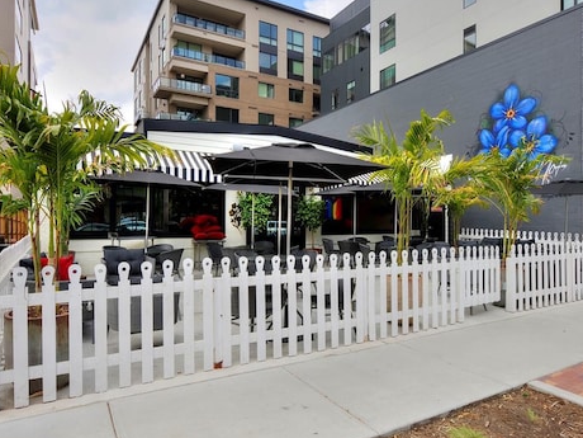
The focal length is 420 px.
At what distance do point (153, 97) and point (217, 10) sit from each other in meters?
9.31

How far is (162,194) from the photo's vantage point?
1308 centimetres

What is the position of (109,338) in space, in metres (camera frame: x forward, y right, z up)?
(5.53, -2.32, -1.53)

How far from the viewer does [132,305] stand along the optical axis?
15.0ft

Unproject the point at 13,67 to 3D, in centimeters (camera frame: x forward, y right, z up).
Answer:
(392, -245, 133)

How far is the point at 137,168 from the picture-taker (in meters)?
10.9

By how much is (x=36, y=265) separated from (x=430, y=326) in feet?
16.1

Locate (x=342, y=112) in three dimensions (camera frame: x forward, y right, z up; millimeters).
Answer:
(23867, 2972, 6061)

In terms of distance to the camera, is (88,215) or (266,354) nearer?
(266,354)

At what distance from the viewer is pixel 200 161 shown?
42.4 feet

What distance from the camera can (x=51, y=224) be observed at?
4.25 metres

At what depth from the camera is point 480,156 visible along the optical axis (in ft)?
25.6

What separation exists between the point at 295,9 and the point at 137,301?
41834mm

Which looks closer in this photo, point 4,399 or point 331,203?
point 4,399

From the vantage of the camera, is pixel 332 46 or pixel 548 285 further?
pixel 332 46

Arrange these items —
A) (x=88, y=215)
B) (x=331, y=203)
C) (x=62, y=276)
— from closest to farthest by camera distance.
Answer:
(x=62, y=276) < (x=88, y=215) < (x=331, y=203)

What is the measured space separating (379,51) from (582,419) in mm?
24267

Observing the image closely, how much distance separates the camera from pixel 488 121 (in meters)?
14.7

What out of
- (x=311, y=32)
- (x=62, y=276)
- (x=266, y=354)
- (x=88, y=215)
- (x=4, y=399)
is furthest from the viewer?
(x=311, y=32)

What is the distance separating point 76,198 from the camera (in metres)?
8.51

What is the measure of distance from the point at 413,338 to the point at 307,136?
1108 centimetres

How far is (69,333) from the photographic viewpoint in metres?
3.90

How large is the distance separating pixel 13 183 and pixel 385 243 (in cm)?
981
